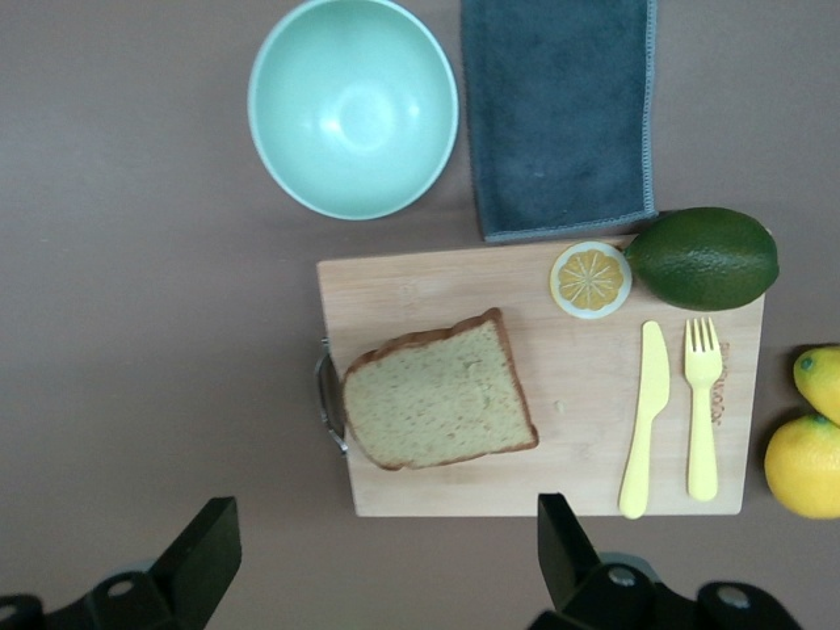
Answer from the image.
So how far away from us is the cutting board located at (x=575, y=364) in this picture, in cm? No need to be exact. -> 40
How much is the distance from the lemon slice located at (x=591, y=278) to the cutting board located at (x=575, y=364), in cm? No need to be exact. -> 7
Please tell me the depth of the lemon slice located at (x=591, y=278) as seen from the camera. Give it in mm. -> 373
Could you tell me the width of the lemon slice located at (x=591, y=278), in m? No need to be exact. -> 0.06
